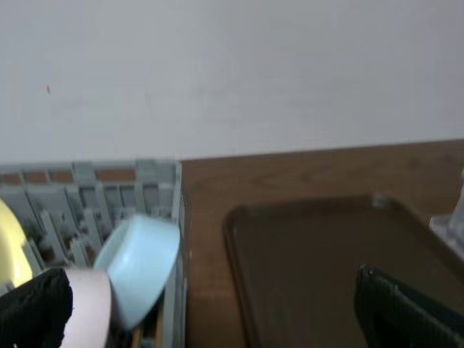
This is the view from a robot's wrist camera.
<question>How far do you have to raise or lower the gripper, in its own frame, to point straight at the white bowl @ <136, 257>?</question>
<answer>5.0 inches down.</answer>
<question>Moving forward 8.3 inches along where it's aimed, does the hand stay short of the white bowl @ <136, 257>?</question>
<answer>No.</answer>
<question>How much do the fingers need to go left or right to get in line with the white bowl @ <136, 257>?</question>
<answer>2.6 inches to the left.</answer>
